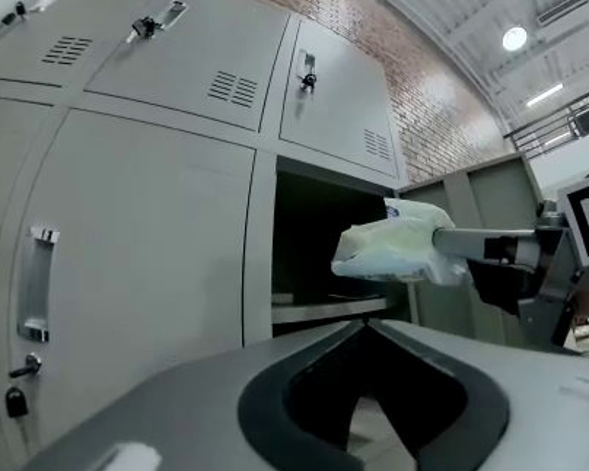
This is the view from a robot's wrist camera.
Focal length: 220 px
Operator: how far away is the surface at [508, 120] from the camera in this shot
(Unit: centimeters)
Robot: The surface at [508, 120] appears at a camera distance of 297.2 cm.
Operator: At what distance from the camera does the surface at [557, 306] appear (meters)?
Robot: In this image, the depth of the surface at [557, 306] is roughly 0.092 m.
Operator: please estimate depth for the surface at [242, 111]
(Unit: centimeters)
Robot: The distance between the lens and the surface at [242, 111] is 30.8 cm.
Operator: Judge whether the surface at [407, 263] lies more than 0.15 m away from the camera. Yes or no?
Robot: Yes
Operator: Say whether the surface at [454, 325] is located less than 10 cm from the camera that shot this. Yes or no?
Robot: No
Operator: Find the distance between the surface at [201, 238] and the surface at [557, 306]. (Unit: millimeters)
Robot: The real-world distance between the surface at [201, 238] and the surface at [557, 306] is approximately 349 mm.
